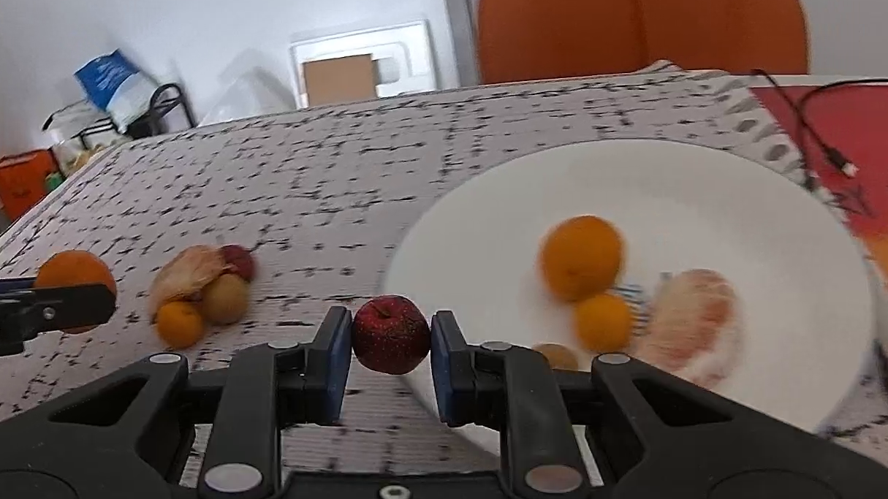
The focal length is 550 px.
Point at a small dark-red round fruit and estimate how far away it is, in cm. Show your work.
Pixel: (389, 329)
Opposite edges: (391, 296), (391, 373)
Size in the image = 373 - 296 = 77 px
Physical size ≈ 1.9 cm
Depth = focal length * physical size / size in the image = 550 * 1.9 / 77 = 13.6 cm
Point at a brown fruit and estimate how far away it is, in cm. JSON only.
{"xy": [226, 296], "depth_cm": 26.7}
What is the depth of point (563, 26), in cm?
65.2
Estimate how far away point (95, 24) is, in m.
1.837
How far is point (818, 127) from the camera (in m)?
0.327
